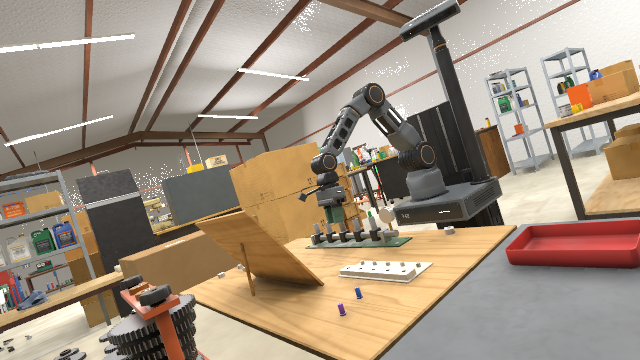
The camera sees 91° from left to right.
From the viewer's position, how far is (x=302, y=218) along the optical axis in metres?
3.618

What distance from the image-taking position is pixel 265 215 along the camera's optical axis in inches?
146.42

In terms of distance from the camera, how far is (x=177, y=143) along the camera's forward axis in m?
15.011

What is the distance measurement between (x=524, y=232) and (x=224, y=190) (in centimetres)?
522.2

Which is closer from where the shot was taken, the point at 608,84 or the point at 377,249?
the point at 377,249

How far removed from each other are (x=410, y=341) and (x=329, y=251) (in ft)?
2.467

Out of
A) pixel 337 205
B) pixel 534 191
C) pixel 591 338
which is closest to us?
pixel 591 338

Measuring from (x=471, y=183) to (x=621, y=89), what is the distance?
7.486ft

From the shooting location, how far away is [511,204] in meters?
4.216

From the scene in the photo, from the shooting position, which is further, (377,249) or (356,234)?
(356,234)

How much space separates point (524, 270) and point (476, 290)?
0.355ft

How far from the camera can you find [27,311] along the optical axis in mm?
2757

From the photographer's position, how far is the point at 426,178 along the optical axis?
4.033ft

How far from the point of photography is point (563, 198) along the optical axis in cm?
377.2

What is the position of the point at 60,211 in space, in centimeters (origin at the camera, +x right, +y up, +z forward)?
(-323.3, -39.2, 396.9)

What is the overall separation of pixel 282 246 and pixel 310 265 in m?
0.342

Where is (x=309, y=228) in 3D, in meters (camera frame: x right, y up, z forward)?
(-0.120, -0.556, 3.651)

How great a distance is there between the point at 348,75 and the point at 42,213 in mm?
9219

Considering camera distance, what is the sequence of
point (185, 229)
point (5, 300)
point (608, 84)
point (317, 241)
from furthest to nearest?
point (5, 300)
point (185, 229)
point (608, 84)
point (317, 241)

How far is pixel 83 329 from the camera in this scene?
16.072 ft

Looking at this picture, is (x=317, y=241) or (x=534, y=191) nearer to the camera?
(x=317, y=241)

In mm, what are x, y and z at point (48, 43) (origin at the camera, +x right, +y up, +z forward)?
(-4354, 2189, 5109)

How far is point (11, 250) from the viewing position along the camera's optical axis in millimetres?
3556
